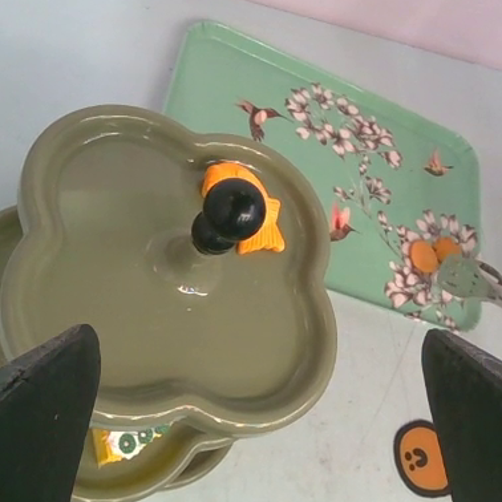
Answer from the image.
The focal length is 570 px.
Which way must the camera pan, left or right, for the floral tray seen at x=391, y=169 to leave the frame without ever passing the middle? Left
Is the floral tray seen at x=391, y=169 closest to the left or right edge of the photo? Right
